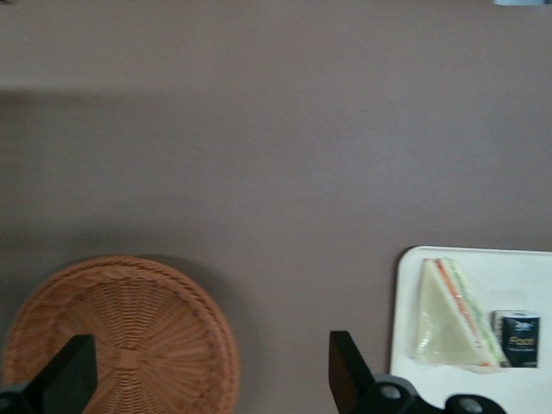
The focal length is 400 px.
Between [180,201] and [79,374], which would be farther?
[180,201]

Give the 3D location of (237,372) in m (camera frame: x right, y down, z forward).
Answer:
(-0.050, 0.211, 0.511)

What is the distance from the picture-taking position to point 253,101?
54.4cm

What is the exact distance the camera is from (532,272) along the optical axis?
584mm

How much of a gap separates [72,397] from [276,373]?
1.595 ft

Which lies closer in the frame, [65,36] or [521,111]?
[65,36]

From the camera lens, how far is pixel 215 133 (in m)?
0.543

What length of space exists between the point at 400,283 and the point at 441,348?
0.099m

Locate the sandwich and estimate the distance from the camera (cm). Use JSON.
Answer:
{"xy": [452, 315], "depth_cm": 52.7}

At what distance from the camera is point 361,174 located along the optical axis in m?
0.560

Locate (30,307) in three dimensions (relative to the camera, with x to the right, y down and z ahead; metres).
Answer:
(-0.305, 0.125, 0.488)

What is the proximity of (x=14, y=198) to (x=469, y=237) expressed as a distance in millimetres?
633

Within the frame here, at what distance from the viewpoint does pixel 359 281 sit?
56.9cm

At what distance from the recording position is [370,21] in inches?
21.58

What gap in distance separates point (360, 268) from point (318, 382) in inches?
6.87

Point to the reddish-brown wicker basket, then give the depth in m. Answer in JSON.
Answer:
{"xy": [140, 331], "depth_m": 0.534}

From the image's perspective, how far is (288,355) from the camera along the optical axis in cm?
56.8

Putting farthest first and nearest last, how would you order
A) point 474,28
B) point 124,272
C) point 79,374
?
point 474,28 > point 124,272 > point 79,374

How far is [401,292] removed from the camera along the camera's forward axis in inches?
22.47
